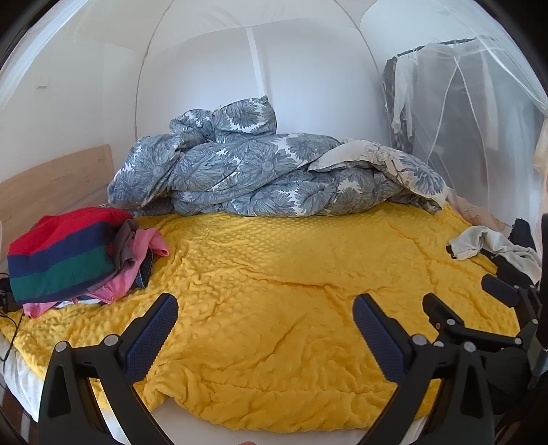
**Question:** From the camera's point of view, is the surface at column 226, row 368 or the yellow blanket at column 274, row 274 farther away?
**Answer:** The yellow blanket at column 274, row 274, it's more distant.

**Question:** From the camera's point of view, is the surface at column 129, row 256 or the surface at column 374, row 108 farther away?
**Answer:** The surface at column 374, row 108, it's more distant.

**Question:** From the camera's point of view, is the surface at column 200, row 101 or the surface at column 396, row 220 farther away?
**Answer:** The surface at column 200, row 101, it's more distant.

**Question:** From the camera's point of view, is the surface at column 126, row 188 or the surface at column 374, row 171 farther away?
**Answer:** The surface at column 374, row 171, it's more distant.

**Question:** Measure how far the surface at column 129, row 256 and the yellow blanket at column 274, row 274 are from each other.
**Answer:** Roughly 0.280 metres.

